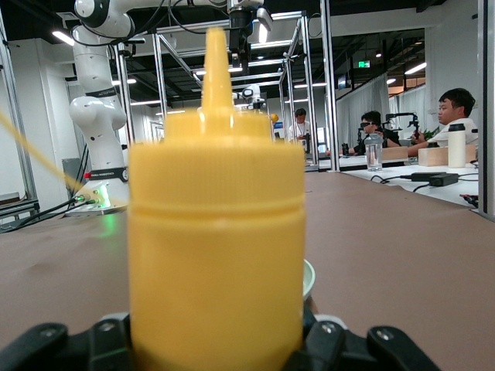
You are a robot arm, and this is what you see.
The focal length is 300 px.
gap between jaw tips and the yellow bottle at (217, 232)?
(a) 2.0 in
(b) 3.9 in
b
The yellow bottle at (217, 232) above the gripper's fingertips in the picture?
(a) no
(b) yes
b
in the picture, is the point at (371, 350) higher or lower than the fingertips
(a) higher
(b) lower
b
